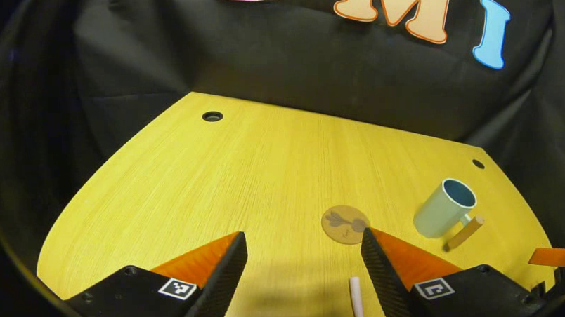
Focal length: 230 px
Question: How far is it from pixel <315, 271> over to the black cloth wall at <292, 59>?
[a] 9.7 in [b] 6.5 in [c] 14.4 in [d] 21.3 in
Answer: d

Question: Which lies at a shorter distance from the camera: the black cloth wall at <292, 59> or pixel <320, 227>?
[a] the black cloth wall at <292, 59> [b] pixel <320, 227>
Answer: b

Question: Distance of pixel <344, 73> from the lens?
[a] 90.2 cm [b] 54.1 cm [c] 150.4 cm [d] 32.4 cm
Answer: b

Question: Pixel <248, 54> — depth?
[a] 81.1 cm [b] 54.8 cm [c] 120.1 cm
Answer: b

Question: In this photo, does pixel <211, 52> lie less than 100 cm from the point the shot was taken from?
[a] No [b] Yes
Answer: b

